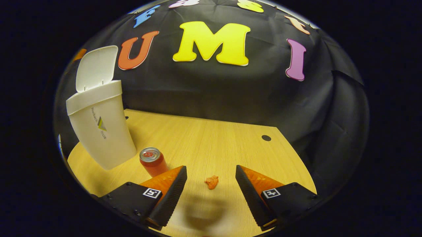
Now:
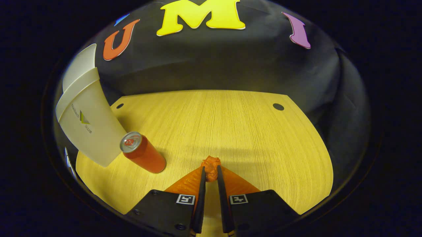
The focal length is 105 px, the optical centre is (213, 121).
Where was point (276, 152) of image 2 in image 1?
hidden
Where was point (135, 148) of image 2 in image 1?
[153, 160]
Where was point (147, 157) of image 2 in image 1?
[160, 169]
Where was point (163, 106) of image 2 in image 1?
[168, 128]
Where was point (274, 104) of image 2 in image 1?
[263, 136]
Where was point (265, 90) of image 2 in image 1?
[257, 122]
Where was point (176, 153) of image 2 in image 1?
hidden
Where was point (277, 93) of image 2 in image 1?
[267, 126]
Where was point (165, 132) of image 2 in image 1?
[170, 151]
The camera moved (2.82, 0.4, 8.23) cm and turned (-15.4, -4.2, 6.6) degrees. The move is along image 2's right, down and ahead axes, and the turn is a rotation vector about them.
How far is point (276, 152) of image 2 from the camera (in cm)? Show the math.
In image 1: hidden, so can't triangulate
Estimated depth: about 25.5 cm
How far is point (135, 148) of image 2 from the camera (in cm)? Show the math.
In image 1: (153, 160)
Lens distortion: too large to triangulate
Estimated depth: about 14.0 cm
